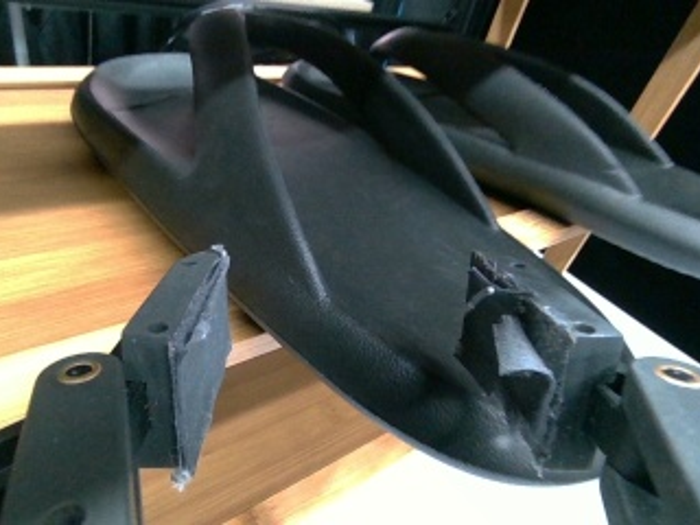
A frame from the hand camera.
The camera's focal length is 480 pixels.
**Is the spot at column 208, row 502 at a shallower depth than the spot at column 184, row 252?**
No.

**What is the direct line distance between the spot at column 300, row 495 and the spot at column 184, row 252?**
19.6 centimetres.

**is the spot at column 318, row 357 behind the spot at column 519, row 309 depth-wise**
Yes.

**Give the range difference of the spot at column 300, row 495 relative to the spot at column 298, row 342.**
17.5 centimetres.

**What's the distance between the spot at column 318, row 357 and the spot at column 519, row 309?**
4.6 centimetres.

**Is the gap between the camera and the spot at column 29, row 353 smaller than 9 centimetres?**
No.

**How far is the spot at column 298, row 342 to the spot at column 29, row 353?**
7.1 centimetres.

